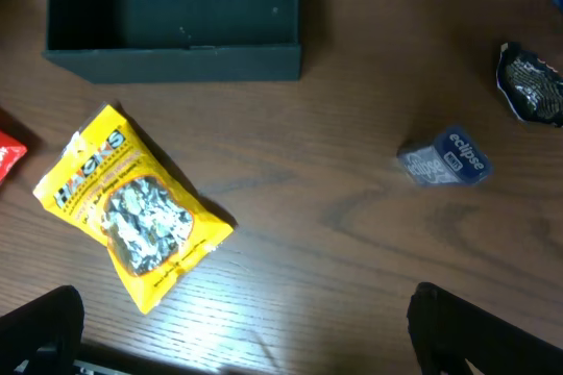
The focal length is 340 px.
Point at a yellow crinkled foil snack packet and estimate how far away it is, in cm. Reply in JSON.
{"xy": [107, 189], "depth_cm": 29.8}
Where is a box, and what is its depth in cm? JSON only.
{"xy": [119, 41], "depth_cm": 32.9}
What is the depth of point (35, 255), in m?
0.345
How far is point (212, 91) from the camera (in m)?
0.321
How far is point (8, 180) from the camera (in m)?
0.350
